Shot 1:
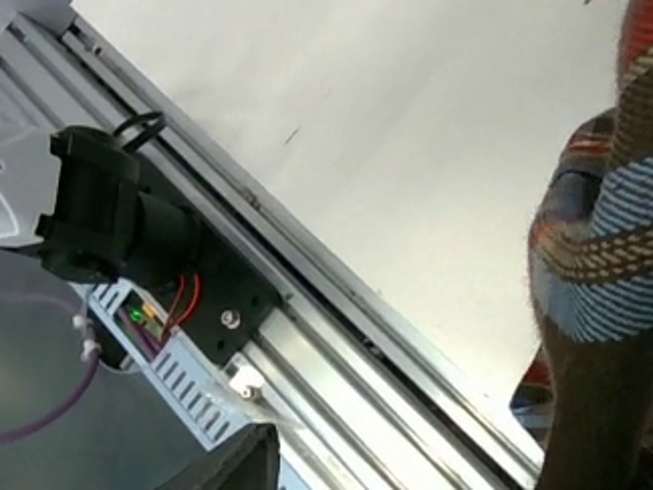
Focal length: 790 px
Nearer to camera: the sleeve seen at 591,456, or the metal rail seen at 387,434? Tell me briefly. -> The sleeve.
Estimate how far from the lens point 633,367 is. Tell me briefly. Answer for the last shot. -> Close to 0.093 m.
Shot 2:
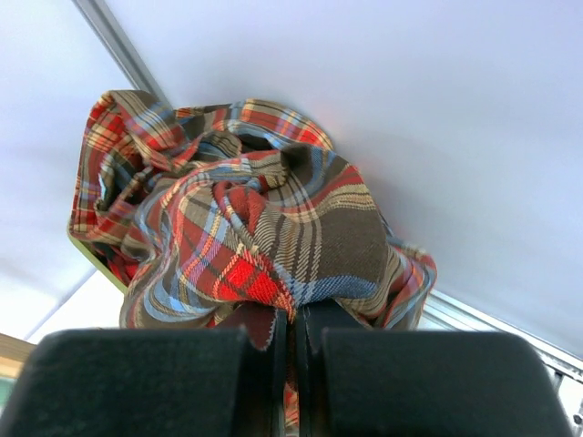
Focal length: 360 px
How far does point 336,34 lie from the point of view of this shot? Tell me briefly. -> Looks like 0.302 m.
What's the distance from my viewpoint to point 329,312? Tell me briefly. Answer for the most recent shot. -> 0.090 m or so.
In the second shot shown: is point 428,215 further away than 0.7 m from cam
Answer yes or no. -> no
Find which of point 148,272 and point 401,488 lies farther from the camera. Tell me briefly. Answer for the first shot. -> Point 148,272 sits farther back.
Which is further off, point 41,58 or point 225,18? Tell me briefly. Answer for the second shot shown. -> Looks like point 41,58.
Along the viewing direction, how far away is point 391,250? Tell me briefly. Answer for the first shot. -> Around 0.531 m.
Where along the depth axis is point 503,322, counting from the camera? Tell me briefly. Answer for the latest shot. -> Roughly 0.451 m.
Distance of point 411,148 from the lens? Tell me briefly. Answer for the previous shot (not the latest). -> Close to 0.543 m.
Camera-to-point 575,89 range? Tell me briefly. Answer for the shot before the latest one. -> I'd say 0.494 m.
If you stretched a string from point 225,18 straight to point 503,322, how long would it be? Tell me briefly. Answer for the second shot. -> It comes to 0.491 m.
